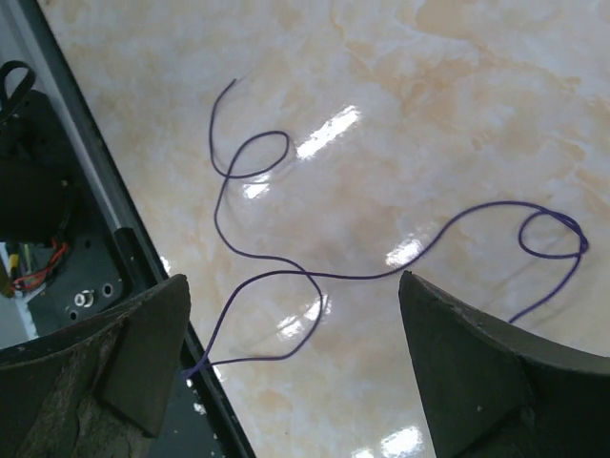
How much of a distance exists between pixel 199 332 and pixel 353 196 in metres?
0.141

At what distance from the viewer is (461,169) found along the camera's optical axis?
0.674 ft

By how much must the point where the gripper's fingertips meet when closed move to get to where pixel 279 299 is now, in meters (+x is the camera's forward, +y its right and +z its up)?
(0.090, -0.012, -0.023)

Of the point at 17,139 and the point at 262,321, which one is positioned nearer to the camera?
the point at 262,321

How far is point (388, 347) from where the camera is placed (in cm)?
21.5

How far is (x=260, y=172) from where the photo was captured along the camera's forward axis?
247 millimetres

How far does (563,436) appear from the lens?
6.0 centimetres

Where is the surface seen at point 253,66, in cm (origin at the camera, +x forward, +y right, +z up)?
(25.3, -3.5, 11.3)

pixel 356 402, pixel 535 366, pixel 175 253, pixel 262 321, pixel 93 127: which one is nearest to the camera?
pixel 535 366

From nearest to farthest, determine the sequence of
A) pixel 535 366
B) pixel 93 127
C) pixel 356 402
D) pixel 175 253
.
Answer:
pixel 535 366 → pixel 356 402 → pixel 175 253 → pixel 93 127

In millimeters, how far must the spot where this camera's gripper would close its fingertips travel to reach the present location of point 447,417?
71

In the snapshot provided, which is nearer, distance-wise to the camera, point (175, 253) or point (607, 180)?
point (607, 180)

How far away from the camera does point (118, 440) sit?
0.089 metres

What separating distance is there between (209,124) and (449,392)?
8.97 inches

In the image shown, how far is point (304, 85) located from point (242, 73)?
0.048 meters

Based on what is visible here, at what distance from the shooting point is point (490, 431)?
0.080 metres

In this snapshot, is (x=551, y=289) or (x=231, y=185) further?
(x=231, y=185)

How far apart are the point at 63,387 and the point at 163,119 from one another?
0.804 ft

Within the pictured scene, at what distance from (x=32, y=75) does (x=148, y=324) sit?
0.983 feet

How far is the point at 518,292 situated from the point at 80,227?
30.0 cm

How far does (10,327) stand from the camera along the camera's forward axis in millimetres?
315

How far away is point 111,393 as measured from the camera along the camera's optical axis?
0.085 m

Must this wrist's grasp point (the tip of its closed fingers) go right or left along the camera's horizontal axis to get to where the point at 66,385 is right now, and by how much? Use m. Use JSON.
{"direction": "left", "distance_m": 0.041}

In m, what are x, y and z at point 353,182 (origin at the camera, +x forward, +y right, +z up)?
(0.226, 0.029, 0.030)

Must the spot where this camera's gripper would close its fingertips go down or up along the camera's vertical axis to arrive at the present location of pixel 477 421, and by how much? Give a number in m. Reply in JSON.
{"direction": "down", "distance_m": 0.024}

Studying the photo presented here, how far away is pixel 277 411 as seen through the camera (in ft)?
0.777

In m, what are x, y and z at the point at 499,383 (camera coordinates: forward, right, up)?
(0.077, 0.040, -0.031)
